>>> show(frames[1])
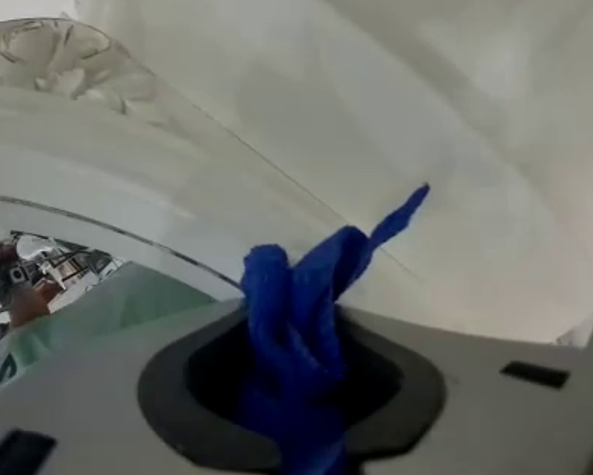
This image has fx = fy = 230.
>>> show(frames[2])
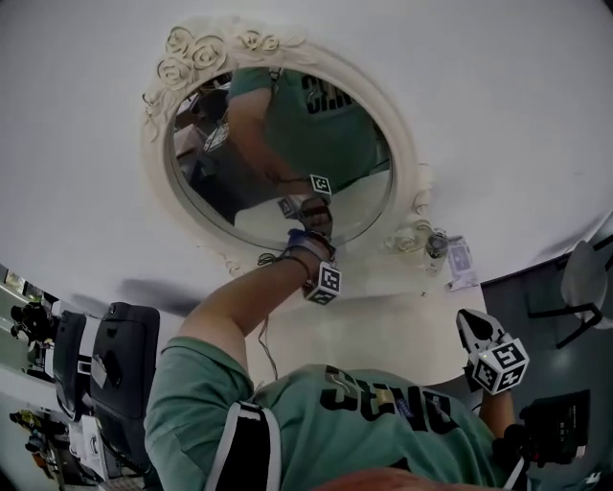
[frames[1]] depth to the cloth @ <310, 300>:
3.5 inches
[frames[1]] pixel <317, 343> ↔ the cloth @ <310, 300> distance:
0.7 inches
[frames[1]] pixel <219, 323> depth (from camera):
3.3 inches
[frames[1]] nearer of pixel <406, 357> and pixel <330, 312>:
pixel <406, 357>
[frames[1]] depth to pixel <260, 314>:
3.4 inches
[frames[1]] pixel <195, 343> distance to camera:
2.8 inches
